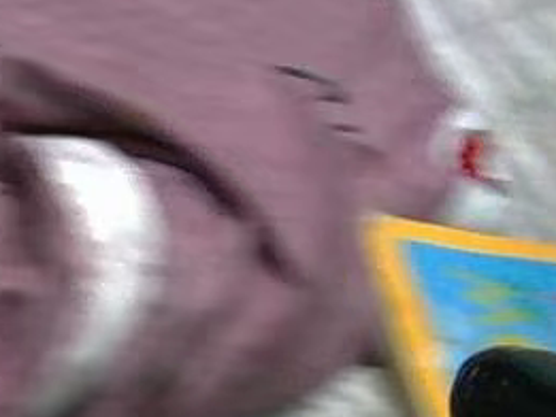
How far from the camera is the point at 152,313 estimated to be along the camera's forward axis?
23.3cm

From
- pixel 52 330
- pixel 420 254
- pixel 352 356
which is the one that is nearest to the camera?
pixel 52 330

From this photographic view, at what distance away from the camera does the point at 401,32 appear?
613mm

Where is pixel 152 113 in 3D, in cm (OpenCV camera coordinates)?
(-4.3, -3.2, 29.7)

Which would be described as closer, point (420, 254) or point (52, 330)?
point (52, 330)

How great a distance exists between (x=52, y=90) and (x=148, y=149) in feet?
0.148

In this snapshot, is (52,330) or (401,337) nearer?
(52,330)

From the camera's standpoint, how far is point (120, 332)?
22.1 cm

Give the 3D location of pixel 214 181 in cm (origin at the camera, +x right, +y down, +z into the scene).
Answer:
(-2.2, -0.8, 29.1)

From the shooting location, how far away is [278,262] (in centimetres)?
27.5

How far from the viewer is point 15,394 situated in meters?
0.207

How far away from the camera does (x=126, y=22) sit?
0.524m

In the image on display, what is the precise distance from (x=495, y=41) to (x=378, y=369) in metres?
0.429

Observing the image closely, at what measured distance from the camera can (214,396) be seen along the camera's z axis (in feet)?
0.815

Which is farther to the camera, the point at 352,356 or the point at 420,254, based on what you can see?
the point at 420,254

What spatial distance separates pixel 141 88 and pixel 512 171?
27.2 cm

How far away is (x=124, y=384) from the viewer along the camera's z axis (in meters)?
0.220

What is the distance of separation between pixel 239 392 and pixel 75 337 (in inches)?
2.50

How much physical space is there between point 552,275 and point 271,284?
0.654ft

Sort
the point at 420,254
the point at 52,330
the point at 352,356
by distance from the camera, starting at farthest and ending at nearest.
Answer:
the point at 420,254 → the point at 352,356 → the point at 52,330

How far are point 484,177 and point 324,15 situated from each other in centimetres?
19.3

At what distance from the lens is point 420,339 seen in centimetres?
35.2

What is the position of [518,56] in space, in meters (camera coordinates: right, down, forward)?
(0.177, -0.111, 0.702)
